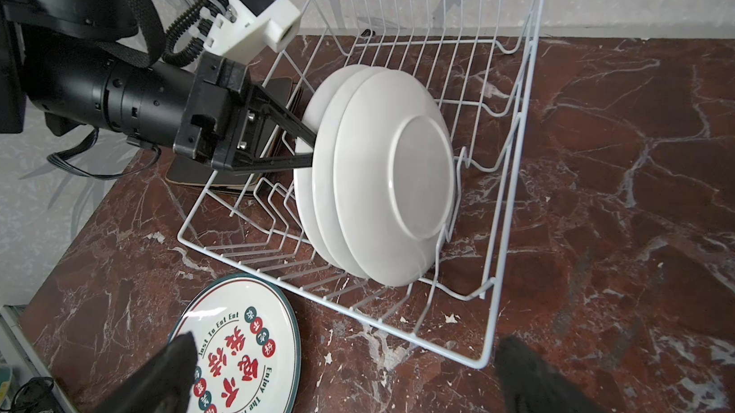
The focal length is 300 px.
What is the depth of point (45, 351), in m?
0.50
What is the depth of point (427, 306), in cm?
33.2
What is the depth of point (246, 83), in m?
0.21
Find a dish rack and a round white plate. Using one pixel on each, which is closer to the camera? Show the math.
Dish rack: pixel (419, 15), depth: about 54.2 cm
Round white plate: pixel (393, 170), depth: about 25.2 cm
Depths: 25.2 < 54.2
Closer to the camera: round white plate
